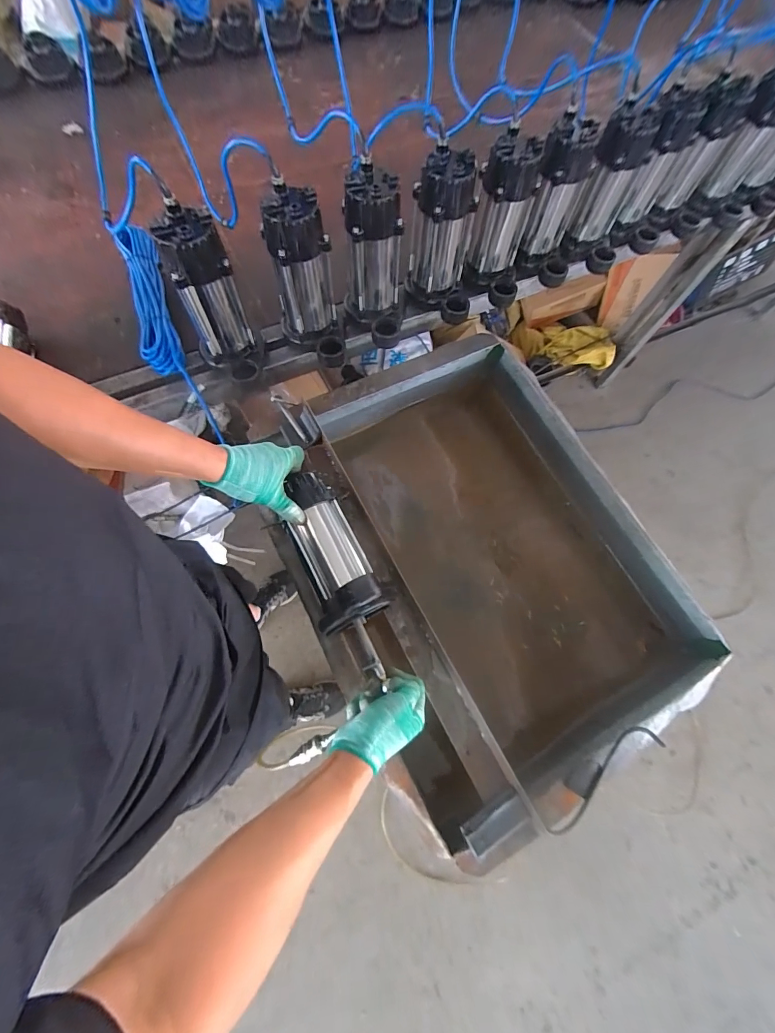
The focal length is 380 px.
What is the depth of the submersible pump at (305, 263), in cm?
67.5
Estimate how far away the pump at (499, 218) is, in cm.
73.9
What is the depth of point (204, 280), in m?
0.575
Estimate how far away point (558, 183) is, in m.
0.706
